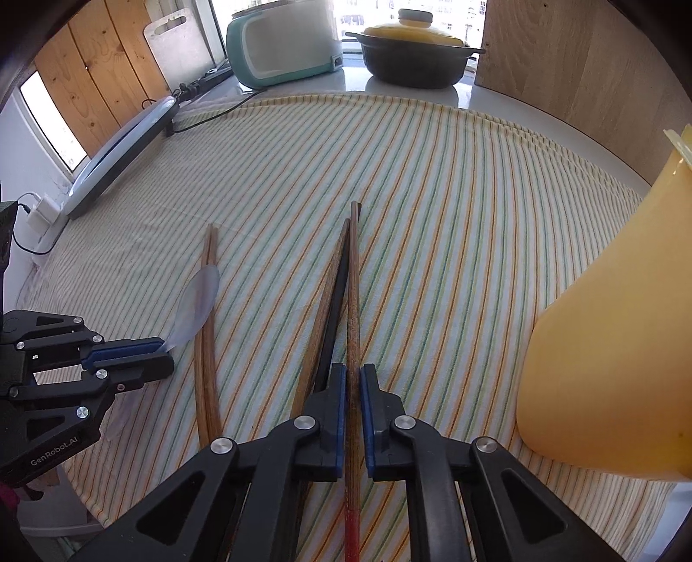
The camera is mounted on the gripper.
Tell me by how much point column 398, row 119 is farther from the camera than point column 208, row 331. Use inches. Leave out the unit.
3.2
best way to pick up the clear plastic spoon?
Grip the handle lightly
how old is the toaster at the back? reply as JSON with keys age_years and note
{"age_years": null, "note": "can't tell the age from a photo"}
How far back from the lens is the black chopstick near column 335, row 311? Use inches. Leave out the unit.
5.6
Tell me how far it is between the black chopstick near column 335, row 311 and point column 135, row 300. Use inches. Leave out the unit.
6.3
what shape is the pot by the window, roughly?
Round, with a domed lid
